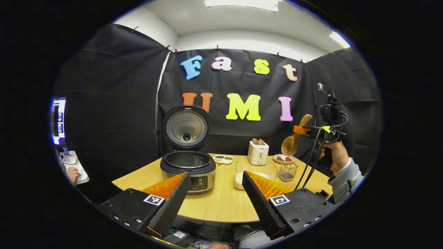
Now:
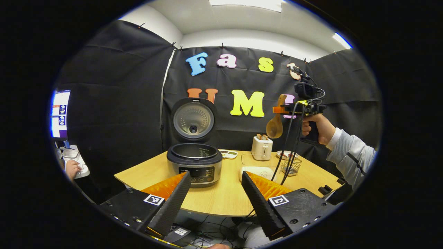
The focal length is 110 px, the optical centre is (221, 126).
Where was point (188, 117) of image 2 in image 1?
[181, 125]
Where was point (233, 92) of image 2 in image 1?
[228, 95]
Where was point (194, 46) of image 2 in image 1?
[189, 48]
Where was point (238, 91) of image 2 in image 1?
[233, 94]
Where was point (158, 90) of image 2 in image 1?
[153, 95]
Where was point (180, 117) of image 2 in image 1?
[173, 125]
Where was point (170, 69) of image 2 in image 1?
[164, 73]
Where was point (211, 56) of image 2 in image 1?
[206, 59]
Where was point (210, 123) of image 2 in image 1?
[203, 131]
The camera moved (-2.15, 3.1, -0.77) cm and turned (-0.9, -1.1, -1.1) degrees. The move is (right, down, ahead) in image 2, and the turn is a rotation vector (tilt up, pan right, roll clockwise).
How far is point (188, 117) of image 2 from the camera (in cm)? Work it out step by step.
Same point in image 1: (181, 125)
Lens distortion: small
Corrected for the turn = (181, 125) rotated by (0.9, 1.1, 1.1) degrees = (183, 123)
Parallax in y = 123 - 117 = 6 px, too small to triangulate
Estimated depth ≈ 50.9 cm
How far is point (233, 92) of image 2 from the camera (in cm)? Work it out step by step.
Same point in image 1: (228, 95)
Lens distortion: too large to triangulate
Estimated depth ≈ 103.5 cm
